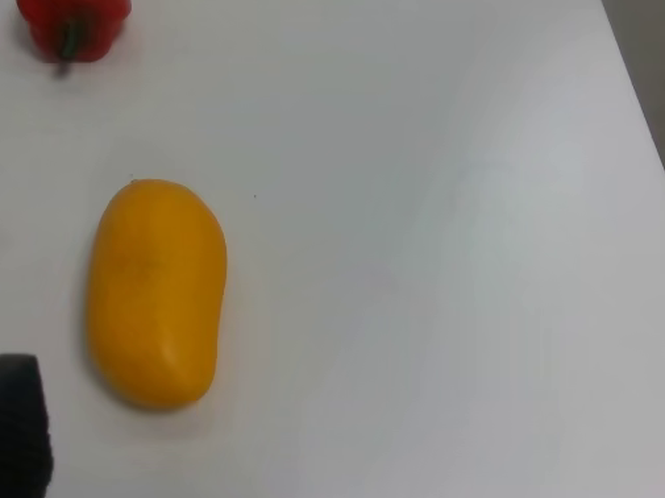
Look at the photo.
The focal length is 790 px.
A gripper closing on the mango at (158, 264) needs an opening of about 6.5 cm.
